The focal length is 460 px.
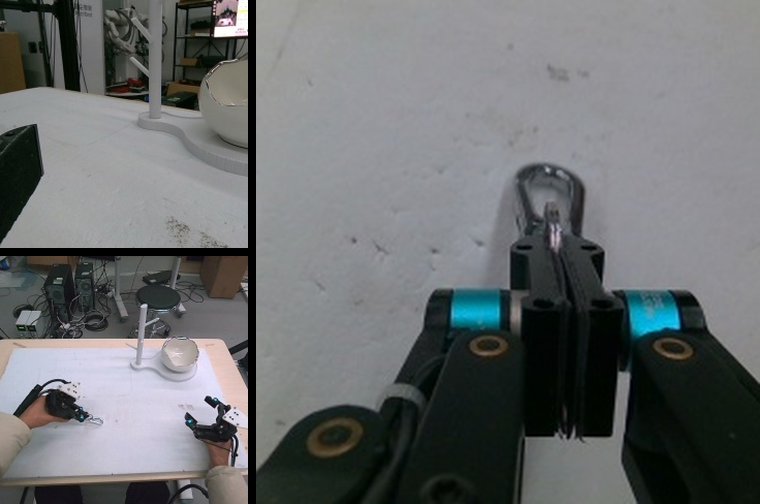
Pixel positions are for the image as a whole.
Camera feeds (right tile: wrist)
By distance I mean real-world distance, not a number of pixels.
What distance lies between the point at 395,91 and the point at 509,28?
5.2 cm

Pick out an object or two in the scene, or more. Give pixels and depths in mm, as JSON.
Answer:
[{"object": "small silver carabiner clip", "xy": [547, 189], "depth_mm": 156}]

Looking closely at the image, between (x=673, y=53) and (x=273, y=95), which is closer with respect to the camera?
(x=273, y=95)

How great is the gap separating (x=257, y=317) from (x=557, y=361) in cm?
10.1

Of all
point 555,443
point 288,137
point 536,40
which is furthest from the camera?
point 536,40

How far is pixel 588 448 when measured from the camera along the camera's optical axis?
12.7 cm

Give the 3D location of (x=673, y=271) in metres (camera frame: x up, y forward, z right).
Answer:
(-0.007, 0.150, 0.054)

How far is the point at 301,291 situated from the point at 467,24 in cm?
11.7

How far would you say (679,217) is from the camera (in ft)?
0.514

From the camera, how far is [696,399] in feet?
0.193

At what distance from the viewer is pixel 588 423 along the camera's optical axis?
79 millimetres

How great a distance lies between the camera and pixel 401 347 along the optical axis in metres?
0.135

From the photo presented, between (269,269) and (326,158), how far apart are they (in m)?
0.041

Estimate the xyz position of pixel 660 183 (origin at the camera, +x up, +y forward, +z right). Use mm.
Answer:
(24, 160, 54)

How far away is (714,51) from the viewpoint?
0.598 ft

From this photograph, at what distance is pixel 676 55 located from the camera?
180 mm

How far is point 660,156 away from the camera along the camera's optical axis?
0.539 feet

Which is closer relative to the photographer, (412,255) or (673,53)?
(412,255)
